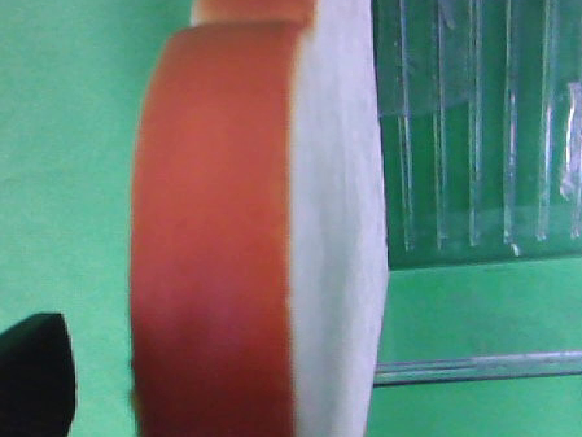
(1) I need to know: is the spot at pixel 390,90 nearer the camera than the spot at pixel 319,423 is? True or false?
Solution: false
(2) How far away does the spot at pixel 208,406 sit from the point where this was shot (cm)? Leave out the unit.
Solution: 7.3
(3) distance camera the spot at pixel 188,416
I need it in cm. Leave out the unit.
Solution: 7.4
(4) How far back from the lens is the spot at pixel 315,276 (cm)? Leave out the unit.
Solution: 8.3
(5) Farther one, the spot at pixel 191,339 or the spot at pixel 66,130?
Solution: spot at pixel 66,130
